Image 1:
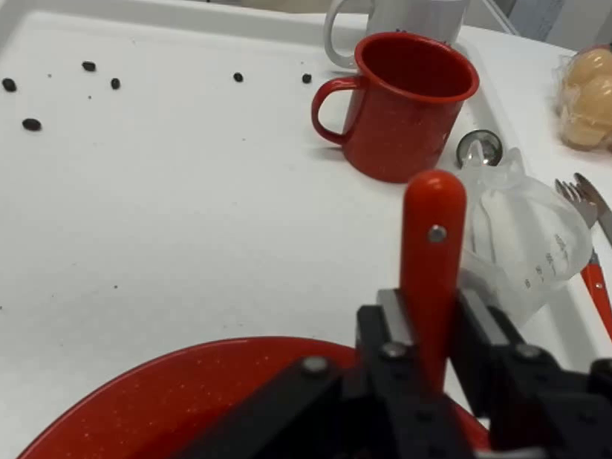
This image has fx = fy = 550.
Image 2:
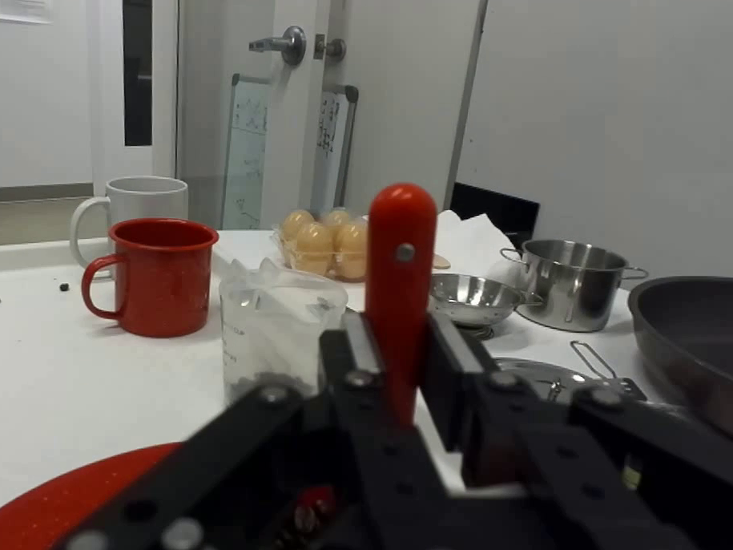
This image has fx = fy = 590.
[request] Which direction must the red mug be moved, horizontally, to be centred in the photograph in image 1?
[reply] Left
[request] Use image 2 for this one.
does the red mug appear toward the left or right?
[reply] Left
